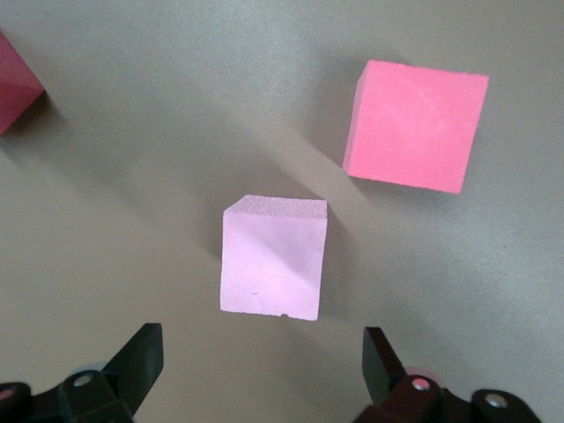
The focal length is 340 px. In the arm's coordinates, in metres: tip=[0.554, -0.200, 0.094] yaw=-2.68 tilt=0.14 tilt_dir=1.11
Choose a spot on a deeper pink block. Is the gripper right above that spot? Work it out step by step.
Deeper pink block: at (20, 87)
Where the gripper would land: (275, 307)
Error right in the image ≈ -0.184 m
Error up in the image ≈ 0.140 m
Image right, in the arm's axes = (cos(yaw), sin(yaw)) = (cos(-2.68), sin(-2.68)) = (-0.895, -0.445)
Image up, in the arm's axes = (-sin(yaw), cos(yaw)) = (0.445, -0.895)
Move = error right × image right + error up × image up = -0.184 × (-0.895, -0.445) + 0.140 × (0.445, -0.895) = (0.227, -0.043) m
Target = tip + move = (0.554, -0.200) + (0.227, -0.043) = (0.781, -0.243) m
Length of the move = √(0.227² + (-0.043)²) = 0.231 m
Lined up (within 0.02 m)? 0.231 ≥ 0.02, so no
